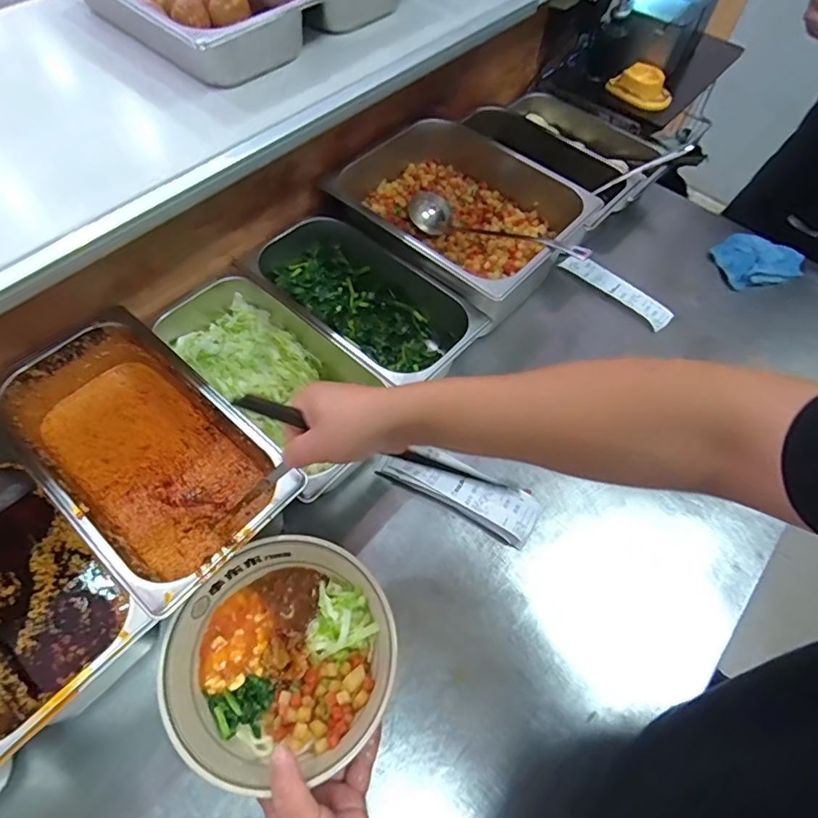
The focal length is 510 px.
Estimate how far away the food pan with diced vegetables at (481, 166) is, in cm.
79.3
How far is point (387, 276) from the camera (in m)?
0.68
